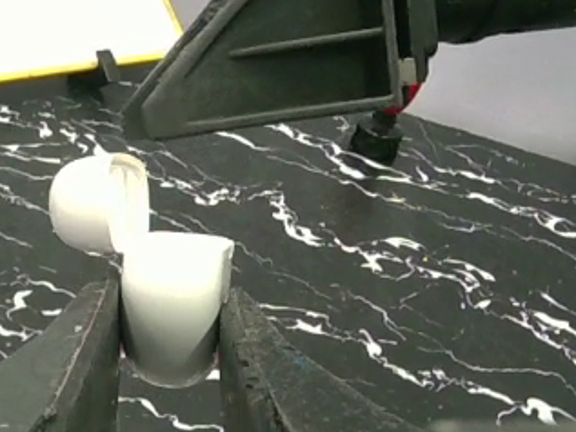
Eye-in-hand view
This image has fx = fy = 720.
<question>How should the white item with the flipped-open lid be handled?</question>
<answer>Grip it gently by its body and avoid straining the hinge of the lid.</answer>
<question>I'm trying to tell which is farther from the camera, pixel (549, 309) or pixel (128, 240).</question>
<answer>Pixel (549, 309).</answer>
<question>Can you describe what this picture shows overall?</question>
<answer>A close-up view looks over a black surface with white marble-like veins. Dark gripper fingers at the bottom hold a glossy white rounded object with an open lid, and a dark mechanical part extends across the top. A white panel with a yellow edge is visible in the upper left corner.</answer>
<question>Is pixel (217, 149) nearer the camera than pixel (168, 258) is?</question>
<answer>No.</answer>
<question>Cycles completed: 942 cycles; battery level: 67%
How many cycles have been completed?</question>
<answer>942 cycles</answer>
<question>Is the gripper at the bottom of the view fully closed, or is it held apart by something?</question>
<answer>Held partly open, around an object</answer>
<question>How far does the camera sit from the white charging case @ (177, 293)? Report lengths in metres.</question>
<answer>About 0.129 meters.</answer>
